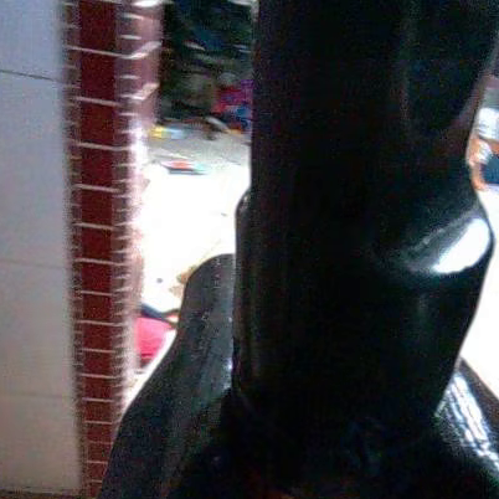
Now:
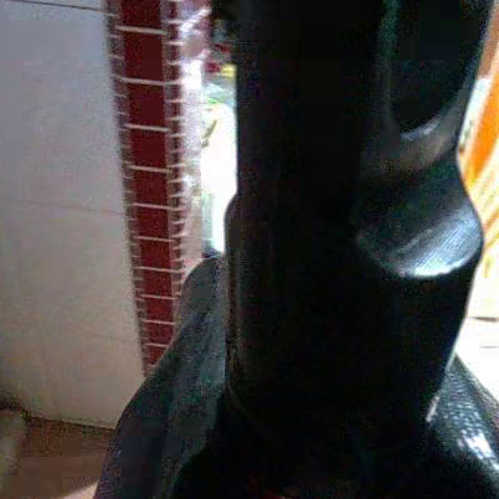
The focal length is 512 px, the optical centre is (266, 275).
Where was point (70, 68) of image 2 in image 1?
[24, 131]
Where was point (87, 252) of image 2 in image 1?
[26, 306]
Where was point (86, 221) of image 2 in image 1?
[28, 275]
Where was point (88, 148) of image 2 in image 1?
[37, 205]
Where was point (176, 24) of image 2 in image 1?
[129, 97]
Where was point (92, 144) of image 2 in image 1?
[41, 201]
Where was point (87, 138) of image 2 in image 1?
[36, 195]
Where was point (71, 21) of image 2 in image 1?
[30, 89]
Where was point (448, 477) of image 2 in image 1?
on the gripper
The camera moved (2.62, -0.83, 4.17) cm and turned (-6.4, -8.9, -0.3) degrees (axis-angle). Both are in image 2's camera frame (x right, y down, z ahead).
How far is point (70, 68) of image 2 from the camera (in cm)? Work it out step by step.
In image 1: (24, 131)
Lens distortion: small
Corrected for the turn = (24, 131) rotated by (6.4, 8.9, 0.3) degrees = (109, 77)
Disparity in x = 109 - 70 = 39 px
Pixels from centre = 109 - 266 = -157 px
Depth = (focal length * move right - pixels from centre * move ahead) / disparity = (512 * 2.62 - (-157) * 4.17) / 39 = (1341.44 - (-654.69)) / 39 = 1996.13 / 39 = 51.2 cm
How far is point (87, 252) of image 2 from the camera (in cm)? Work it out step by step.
In image 1: (26, 306)
Lens distortion: small
Corrected for the turn = (26, 306) rotated by (6.4, 8.9, 0.3) degrees = (117, 248)
Disparity in x = 117 - 87 = 30 px
Pixels from centre = 117 - 266 = -149 px
Depth = (focal length * move right - pixels from centre * move ahead) / disparity = (512 * 2.62 - (-149) * 4.17) / 30 = (1341.44 - (-621.33)) / 30 = 1962.77 / 30 = 65.4 cm
